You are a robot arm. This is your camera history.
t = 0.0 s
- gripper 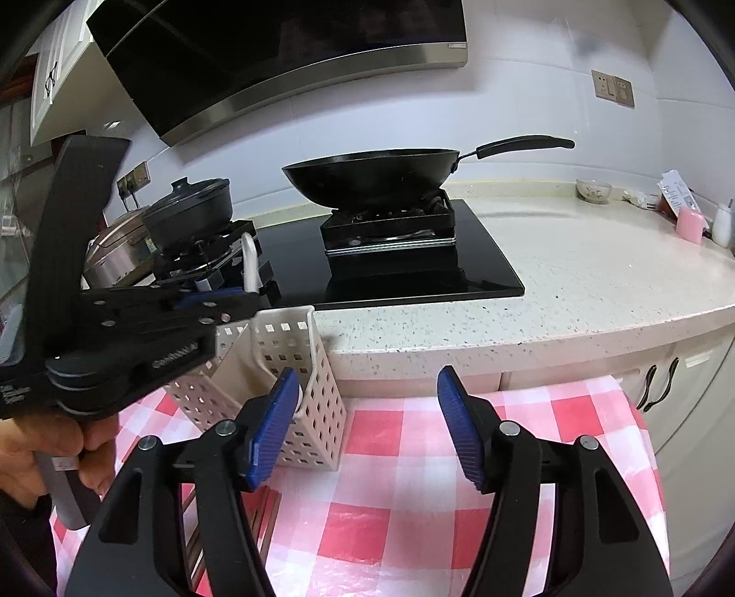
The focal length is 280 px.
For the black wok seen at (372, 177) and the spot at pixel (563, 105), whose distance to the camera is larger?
The spot at pixel (563, 105) is further away.
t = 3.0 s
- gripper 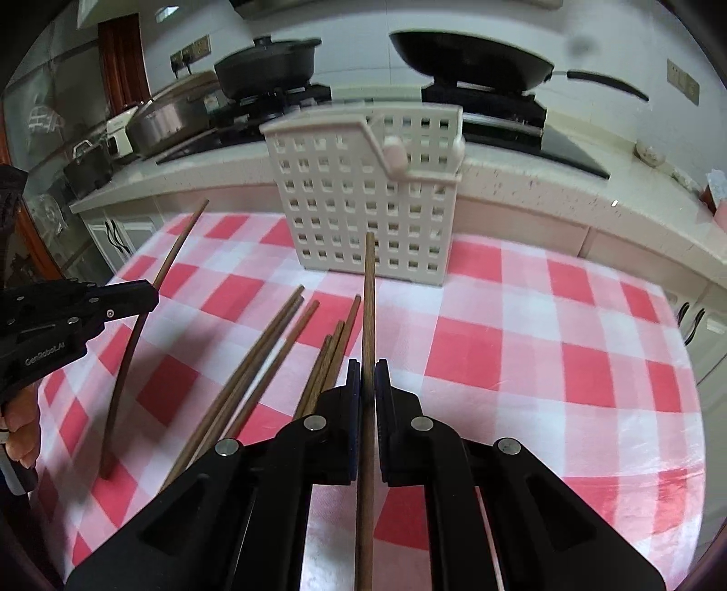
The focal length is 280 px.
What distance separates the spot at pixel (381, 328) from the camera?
Around 22.3 cm.
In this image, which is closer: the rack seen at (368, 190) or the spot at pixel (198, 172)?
The rack seen at (368, 190) is nearer the lens.
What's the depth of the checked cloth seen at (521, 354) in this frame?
The depth is 19.3 cm.
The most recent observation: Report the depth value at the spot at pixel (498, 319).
It's about 21.9 cm away.
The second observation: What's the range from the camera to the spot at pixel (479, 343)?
20.5 cm or so.
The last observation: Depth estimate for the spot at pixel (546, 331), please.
About 20.4 cm.
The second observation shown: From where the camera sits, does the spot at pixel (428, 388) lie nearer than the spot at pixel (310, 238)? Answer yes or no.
yes
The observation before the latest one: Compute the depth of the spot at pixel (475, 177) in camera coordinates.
Estimated at 68.3 cm.
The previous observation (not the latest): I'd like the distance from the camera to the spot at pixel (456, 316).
The camera is 27.0 cm from the spot at pixel (456, 316).
